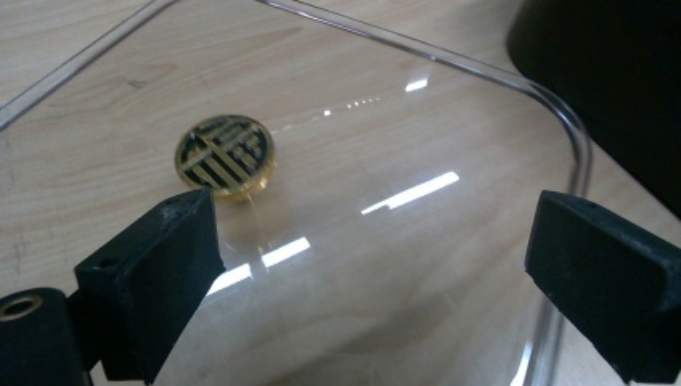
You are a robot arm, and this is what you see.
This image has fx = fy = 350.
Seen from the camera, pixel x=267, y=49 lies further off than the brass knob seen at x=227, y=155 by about 7.7 centimeters.
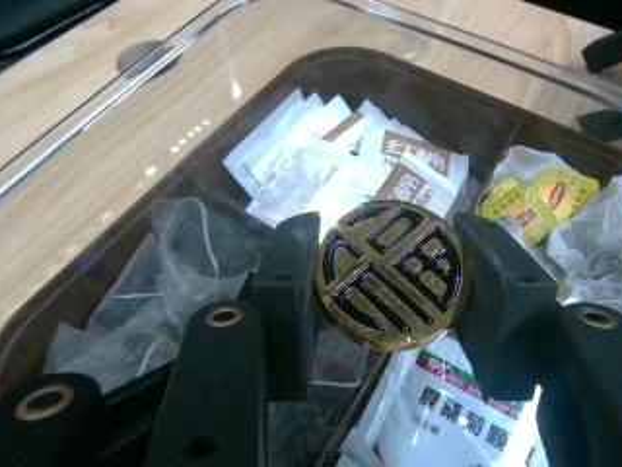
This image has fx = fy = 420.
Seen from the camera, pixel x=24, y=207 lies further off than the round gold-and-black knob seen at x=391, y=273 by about 19.0 centimeters.
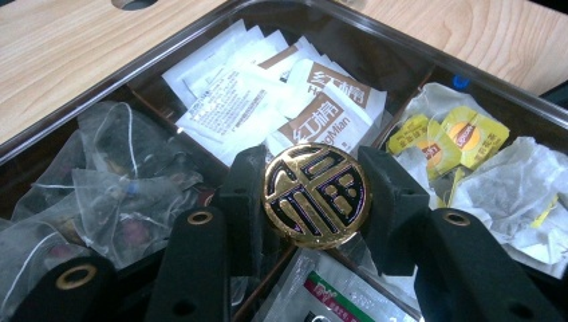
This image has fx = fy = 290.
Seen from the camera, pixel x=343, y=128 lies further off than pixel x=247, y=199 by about 10.4 centimeters.
